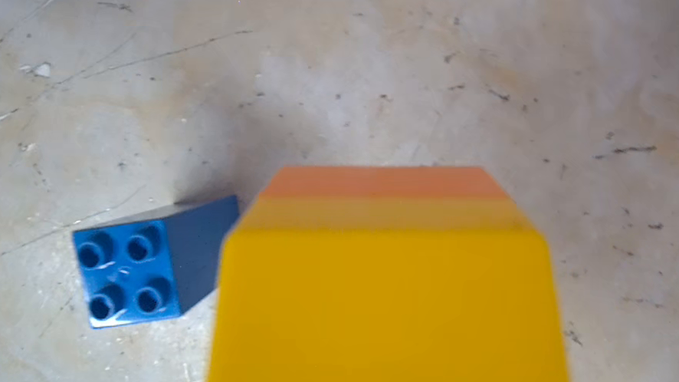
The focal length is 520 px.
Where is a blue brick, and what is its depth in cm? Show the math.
Location: (147, 258)
Endpoints: (153, 214), (176, 317)
Apparent span = √((176 − 153)² + (317 − 214)²) = 106 px
Physical span ≈ 3.3 cm
Depth = focal length × physical span / apparent span = 520 × 3.3 / 106 = 16.2 cm
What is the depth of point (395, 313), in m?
0.065
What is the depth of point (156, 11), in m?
0.235
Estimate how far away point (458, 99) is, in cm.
23.5
